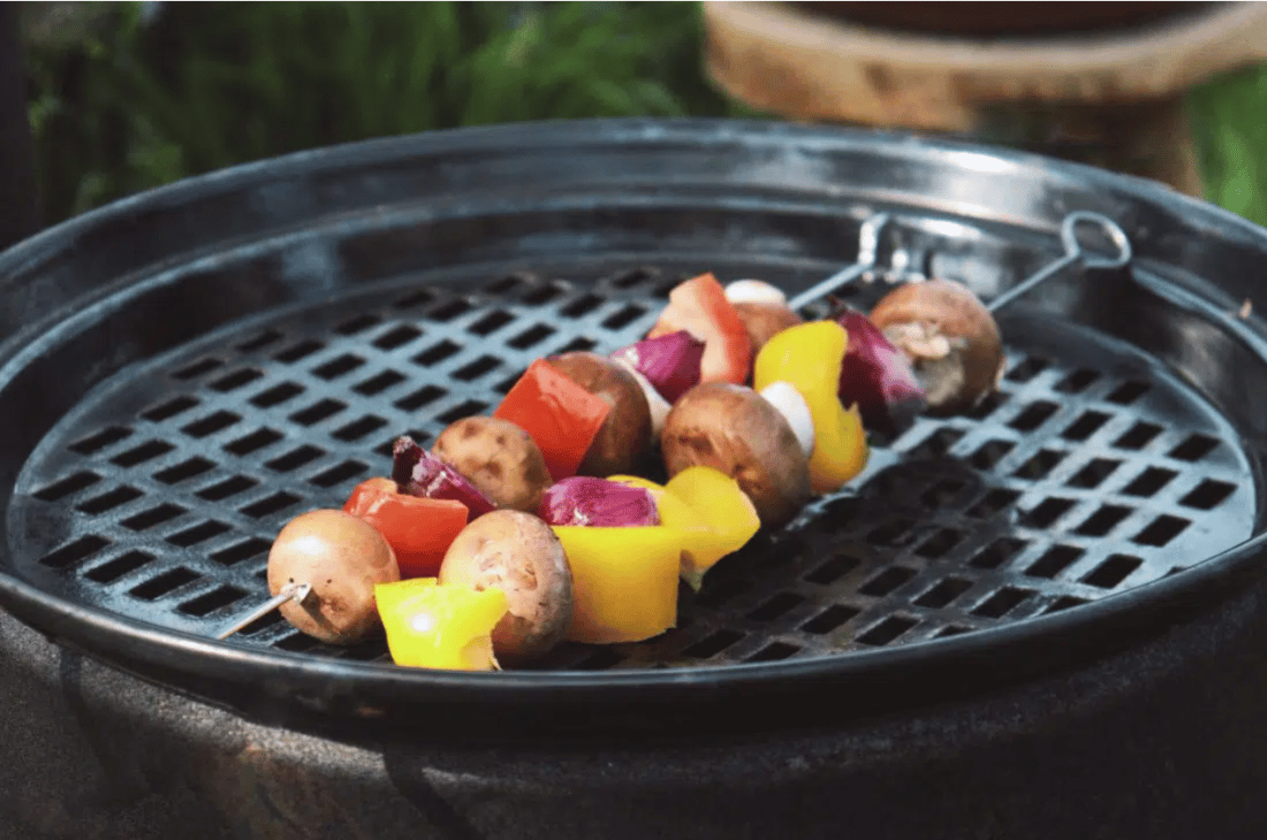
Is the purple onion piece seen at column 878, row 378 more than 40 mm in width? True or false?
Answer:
false
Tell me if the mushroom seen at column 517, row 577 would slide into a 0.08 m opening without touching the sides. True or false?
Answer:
true
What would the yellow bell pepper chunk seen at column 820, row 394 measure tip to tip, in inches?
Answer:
2.1
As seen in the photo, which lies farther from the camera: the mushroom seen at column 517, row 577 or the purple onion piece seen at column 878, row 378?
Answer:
purple onion piece
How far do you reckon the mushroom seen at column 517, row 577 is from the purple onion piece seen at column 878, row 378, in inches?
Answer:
7.3
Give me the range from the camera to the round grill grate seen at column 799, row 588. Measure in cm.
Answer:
82.0
